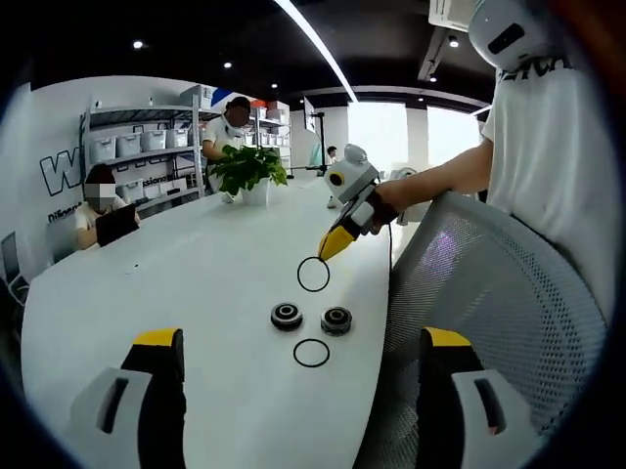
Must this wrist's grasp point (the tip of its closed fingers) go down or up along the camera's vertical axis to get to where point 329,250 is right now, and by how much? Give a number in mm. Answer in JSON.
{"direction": "up", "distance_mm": 41}

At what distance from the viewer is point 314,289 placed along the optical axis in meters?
0.345

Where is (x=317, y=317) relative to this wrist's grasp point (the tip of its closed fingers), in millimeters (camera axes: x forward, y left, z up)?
(169, -9, -57)

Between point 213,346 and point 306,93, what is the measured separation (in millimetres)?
6027

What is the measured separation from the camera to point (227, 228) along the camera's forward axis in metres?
0.660

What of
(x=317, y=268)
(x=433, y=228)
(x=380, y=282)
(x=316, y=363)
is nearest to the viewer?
(x=316, y=363)

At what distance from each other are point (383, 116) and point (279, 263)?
19.430 ft

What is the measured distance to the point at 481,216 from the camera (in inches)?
7.99

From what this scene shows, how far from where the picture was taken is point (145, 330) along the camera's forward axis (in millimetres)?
224

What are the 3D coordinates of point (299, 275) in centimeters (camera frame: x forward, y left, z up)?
(39.1, 1.7, -7.2)

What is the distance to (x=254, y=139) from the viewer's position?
359.6 centimetres

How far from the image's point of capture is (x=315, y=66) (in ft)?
11.400

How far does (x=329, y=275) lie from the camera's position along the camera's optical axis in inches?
15.10

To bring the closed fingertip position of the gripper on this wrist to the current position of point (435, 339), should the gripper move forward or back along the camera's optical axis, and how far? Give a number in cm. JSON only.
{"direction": "back", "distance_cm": 3.3}

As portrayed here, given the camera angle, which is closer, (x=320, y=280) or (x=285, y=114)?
(x=320, y=280)

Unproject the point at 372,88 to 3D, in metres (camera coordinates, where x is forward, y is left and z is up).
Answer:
(4.003, -1.587, 3.733)

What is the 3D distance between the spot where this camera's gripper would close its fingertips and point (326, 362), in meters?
0.129

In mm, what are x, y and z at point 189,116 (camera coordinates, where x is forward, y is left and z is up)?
(2261, 1745, 1762)

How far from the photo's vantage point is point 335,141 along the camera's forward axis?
212.36 inches

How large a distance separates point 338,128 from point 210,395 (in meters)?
6.159

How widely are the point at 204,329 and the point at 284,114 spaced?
5.149 meters

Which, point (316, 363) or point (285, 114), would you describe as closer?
point (316, 363)

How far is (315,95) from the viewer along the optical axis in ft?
16.250

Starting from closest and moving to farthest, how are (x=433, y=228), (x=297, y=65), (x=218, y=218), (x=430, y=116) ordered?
(x=433, y=228) < (x=218, y=218) < (x=297, y=65) < (x=430, y=116)

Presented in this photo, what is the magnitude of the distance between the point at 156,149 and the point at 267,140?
270.1 centimetres

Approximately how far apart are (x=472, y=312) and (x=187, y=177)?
10.666 feet

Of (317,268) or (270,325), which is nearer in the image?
(270,325)
